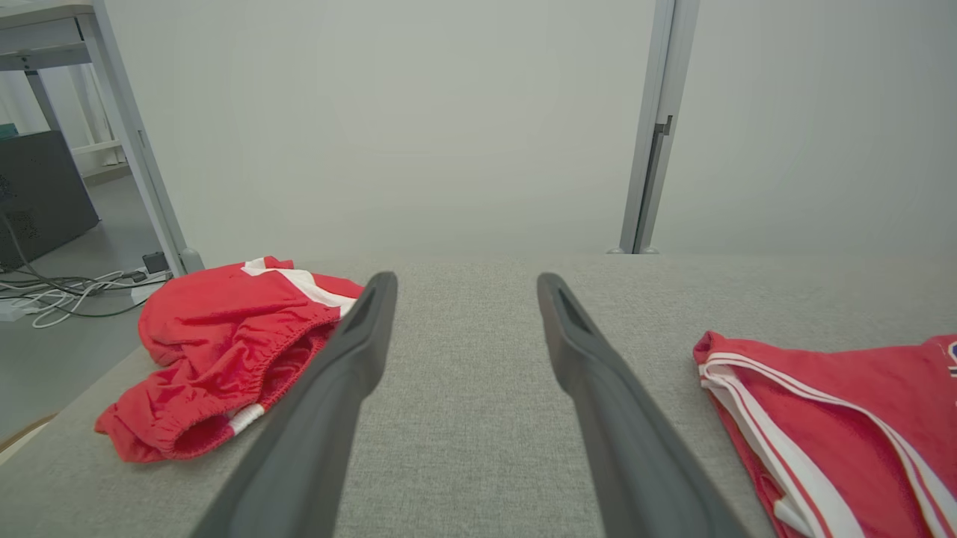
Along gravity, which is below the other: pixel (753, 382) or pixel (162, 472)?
It's pixel (162, 472).
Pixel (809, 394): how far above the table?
Its height is 2.7 centimeters.
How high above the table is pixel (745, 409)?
Its height is 2.6 centimeters.
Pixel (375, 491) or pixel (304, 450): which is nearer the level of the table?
It's pixel (375, 491).
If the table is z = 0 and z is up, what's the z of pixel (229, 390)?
Its height is 1.8 centimeters.
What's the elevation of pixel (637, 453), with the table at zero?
Its height is 14.9 centimeters.
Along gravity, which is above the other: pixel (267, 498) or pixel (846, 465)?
It's pixel (267, 498).
